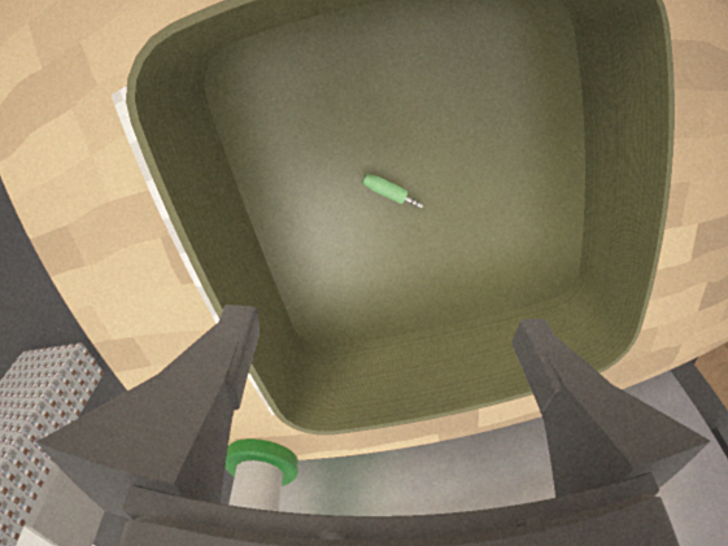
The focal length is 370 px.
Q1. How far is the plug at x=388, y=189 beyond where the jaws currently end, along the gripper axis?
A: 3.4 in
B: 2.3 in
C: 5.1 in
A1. C

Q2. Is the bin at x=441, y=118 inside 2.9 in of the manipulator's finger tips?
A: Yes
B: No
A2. B

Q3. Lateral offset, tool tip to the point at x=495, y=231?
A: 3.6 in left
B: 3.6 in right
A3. B

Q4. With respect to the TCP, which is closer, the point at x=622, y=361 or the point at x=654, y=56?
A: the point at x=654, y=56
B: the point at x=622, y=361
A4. A

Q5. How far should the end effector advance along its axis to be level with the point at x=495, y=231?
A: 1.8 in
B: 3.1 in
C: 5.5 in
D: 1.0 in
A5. C

